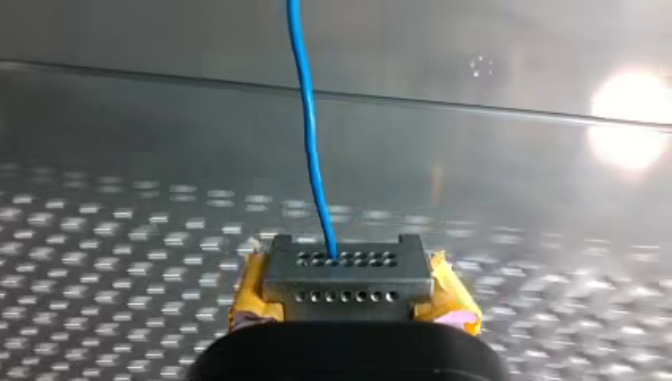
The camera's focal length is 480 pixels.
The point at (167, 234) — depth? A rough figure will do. The distance from the camera to the point at (167, 234) is 25 cm.
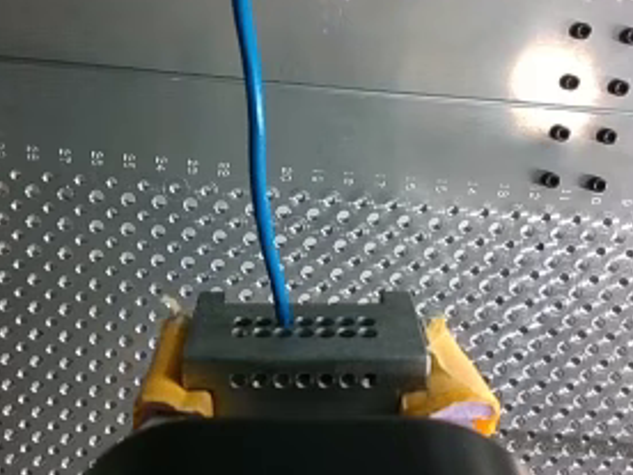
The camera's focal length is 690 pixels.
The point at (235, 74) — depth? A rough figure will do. The distance from the camera to the point at (235, 74) is 42 cm.
